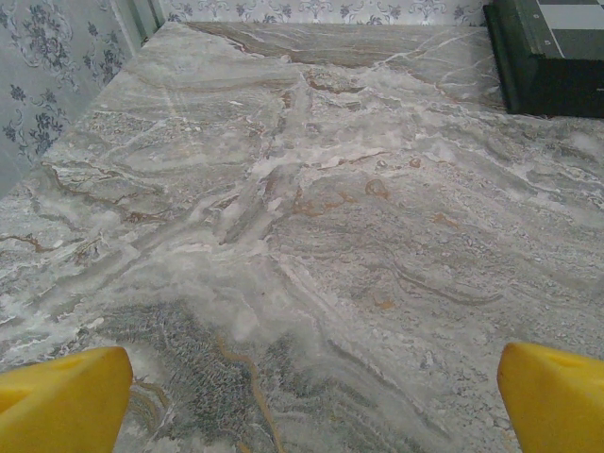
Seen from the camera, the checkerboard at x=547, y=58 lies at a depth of 22.6 centimetres.
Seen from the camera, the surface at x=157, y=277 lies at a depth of 19.1 centimetres.
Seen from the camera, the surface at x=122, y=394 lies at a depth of 9.1 centimetres.
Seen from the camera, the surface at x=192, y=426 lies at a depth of 14.7 centimetres.
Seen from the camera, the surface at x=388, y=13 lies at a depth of 38.1 centimetres.
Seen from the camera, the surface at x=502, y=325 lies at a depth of 16.4 centimetres.
